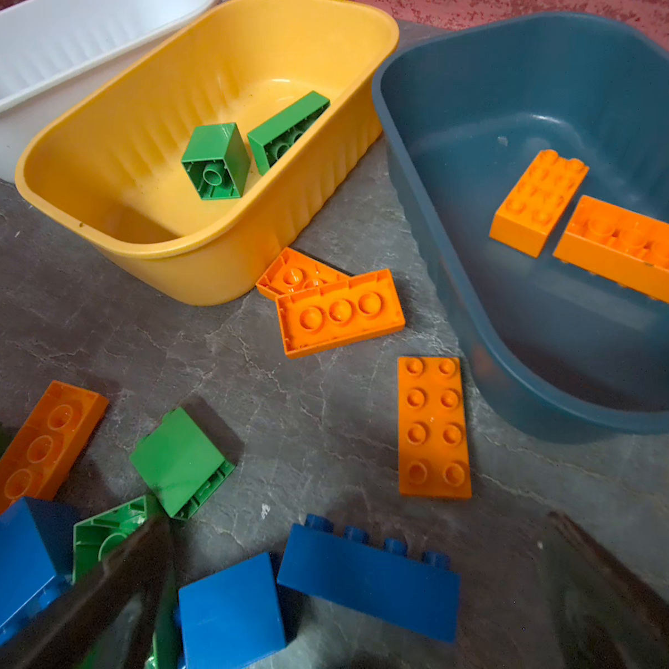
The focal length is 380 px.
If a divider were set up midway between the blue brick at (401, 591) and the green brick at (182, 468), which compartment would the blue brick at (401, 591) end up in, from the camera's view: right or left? Right
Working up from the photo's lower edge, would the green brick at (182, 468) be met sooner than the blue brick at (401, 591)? No
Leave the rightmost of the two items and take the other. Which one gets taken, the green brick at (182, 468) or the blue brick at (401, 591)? The green brick
